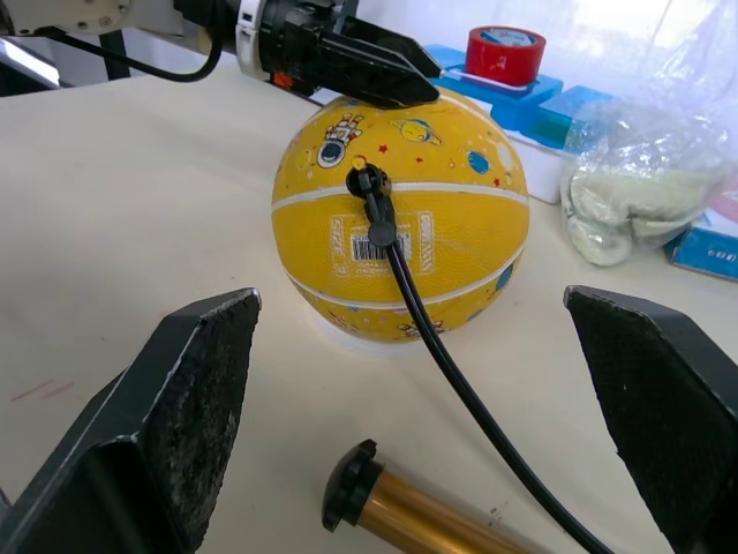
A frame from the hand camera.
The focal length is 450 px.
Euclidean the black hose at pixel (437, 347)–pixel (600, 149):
33.1 cm
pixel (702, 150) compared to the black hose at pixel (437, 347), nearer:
the black hose at pixel (437, 347)
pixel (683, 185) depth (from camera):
40.6 cm
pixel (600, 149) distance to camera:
43.7 cm
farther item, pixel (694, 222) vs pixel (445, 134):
pixel (694, 222)
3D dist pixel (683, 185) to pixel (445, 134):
29.3 cm
